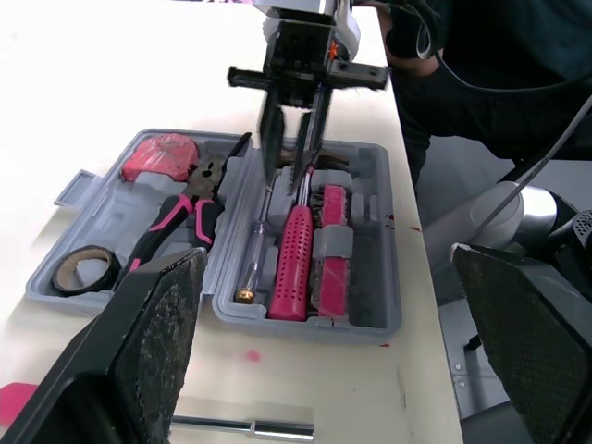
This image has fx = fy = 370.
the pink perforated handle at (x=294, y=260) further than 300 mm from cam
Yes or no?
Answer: no
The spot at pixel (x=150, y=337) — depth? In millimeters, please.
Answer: 65 mm
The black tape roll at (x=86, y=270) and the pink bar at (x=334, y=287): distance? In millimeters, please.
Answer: 170 mm
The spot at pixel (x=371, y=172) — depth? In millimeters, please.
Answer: 328 mm
